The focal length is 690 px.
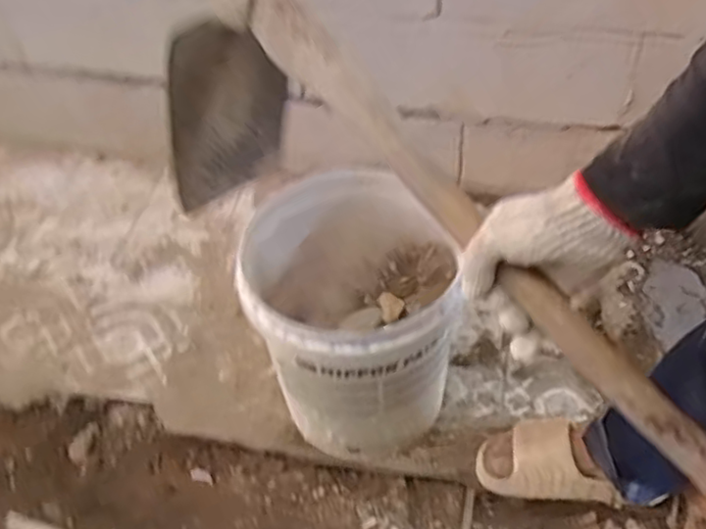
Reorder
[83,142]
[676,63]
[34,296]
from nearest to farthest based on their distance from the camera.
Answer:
[676,63]
[34,296]
[83,142]

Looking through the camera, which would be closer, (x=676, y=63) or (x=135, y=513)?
(x=676, y=63)

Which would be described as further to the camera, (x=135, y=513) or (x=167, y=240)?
(x=167, y=240)

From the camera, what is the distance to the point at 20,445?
4.050 feet

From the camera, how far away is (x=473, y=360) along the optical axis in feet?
3.910

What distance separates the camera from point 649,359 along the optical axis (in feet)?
3.726

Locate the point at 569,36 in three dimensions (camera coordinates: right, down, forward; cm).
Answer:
(34.5, -36.3, 108.8)

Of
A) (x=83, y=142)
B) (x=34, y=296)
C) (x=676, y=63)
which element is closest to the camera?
(x=676, y=63)

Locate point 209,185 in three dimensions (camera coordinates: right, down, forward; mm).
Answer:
(-155, -85, 762)

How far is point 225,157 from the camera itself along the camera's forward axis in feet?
2.475

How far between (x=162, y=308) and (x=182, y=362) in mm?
108

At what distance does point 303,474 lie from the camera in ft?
3.798

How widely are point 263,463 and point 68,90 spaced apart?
91.8cm

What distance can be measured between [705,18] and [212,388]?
0.993 m

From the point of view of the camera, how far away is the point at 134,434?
1.228 metres

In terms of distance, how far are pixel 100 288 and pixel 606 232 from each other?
1.089 m

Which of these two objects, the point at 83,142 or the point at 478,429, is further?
the point at 83,142

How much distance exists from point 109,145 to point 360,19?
2.130 ft

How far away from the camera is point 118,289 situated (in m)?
1.381

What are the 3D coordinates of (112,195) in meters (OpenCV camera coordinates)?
(-0.501, -0.144, 1.486)

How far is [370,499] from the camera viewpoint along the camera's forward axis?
1129 mm

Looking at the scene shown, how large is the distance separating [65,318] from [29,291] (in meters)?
0.112

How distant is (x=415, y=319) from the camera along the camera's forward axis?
84.1 cm
